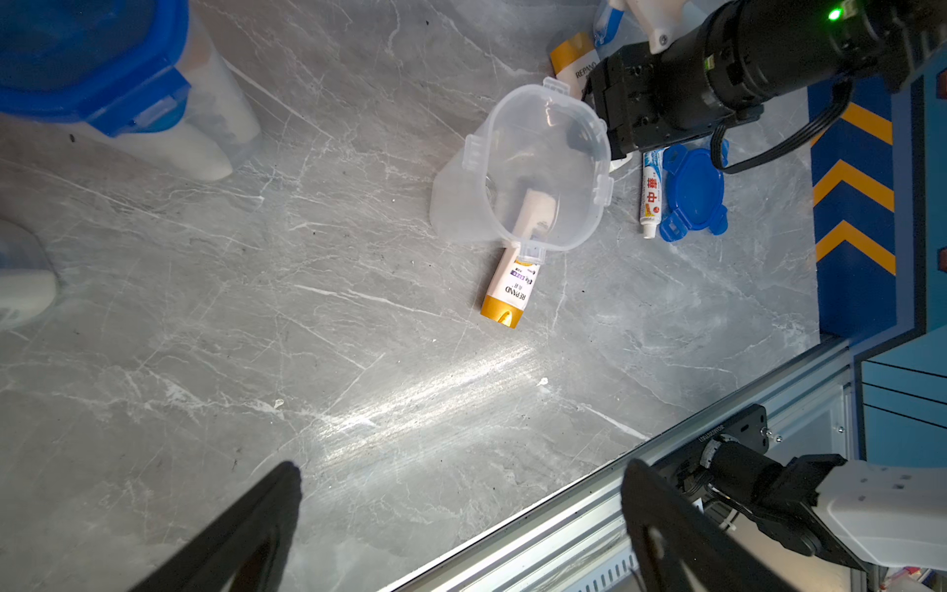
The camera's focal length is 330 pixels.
**How big is the gap between the gripper tips and the lidded cup near (128,88)?**
164 millimetres.

